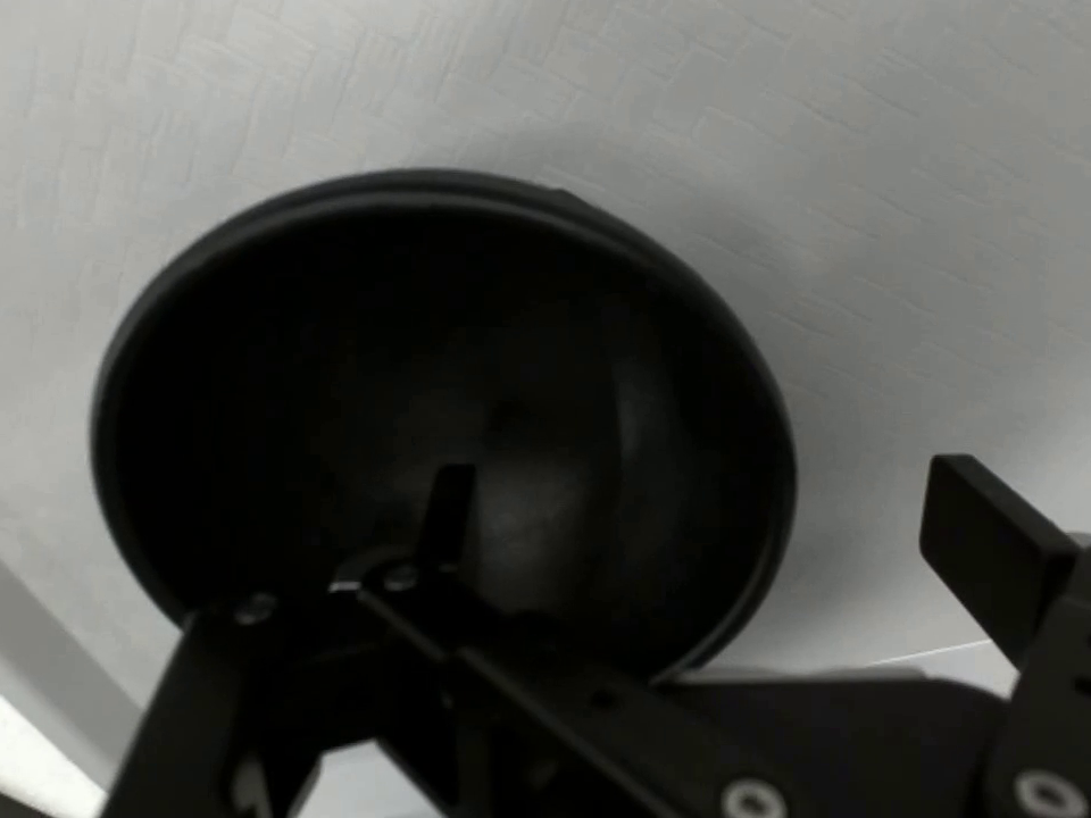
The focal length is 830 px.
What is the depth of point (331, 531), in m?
0.190
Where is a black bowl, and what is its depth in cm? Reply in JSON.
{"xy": [419, 319], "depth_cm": 18.1}
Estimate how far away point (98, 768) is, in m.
0.270
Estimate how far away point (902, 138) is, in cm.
17.0
